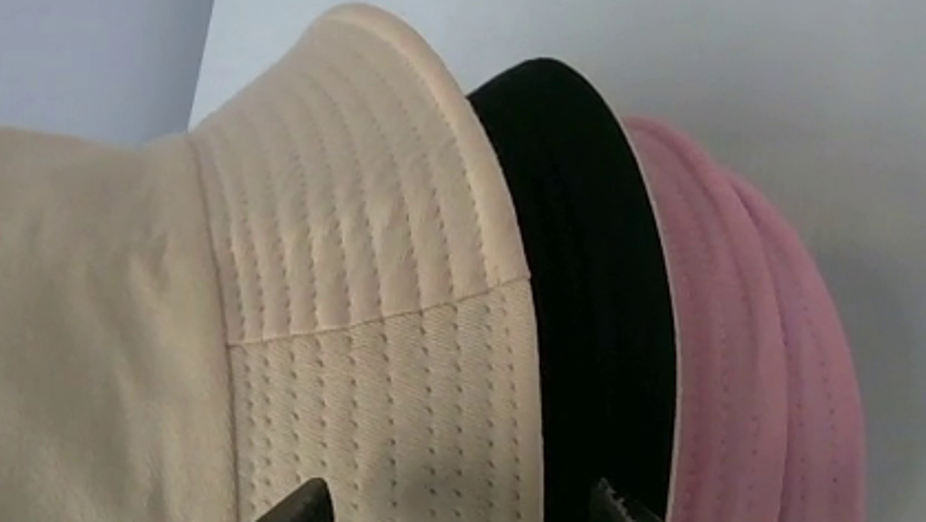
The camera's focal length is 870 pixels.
<question>Which side of the pink hat at (767, 436) would I tap, right or left as seen in the image, to move it farther from the beige hat at (56, 359)?
[A] left
[B] right</question>
<answer>[A] left</answer>
<question>Which would be the incorrect pick if the instruction was 'take the one on the left in this view', the beige hat at (56, 359) or the pink hat at (767, 436)?
[A] the beige hat
[B] the pink hat</question>
<answer>[B] the pink hat</answer>
